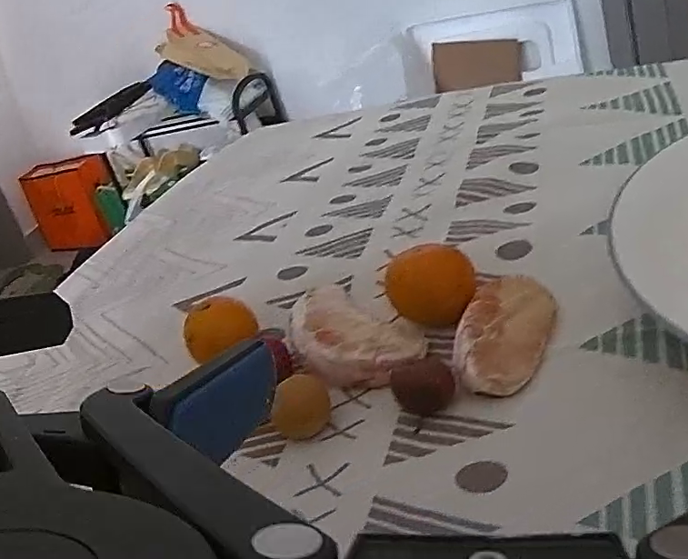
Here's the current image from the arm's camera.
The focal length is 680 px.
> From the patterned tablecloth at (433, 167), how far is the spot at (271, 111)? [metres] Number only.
1.610
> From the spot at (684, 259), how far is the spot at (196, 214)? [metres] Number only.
0.372
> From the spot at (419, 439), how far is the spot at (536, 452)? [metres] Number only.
0.047
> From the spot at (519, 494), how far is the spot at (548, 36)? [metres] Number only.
1.593
